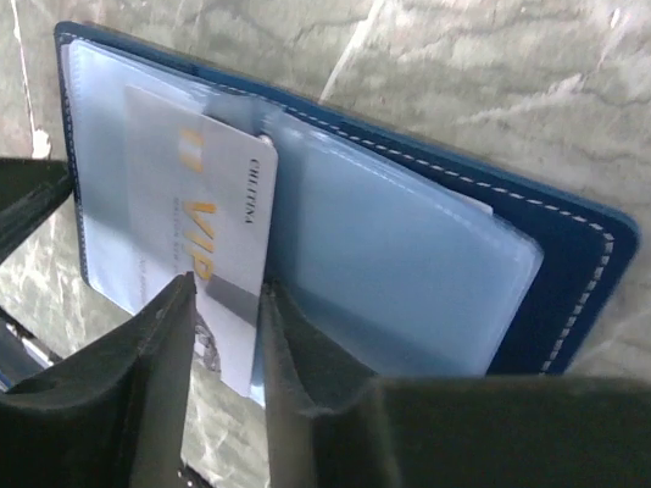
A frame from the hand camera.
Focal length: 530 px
Under 5cm from my fingertips to the navy-blue folding card holder at (584, 234)? Answer yes or no.

No.

Which direction and how far sideways to align the fingertips with the white card at (200, 165)?

It's 0.6cm to the left.

How far in front of the end effector tip, along its axis, is the white card at (200, 165)?

1.5cm forward.

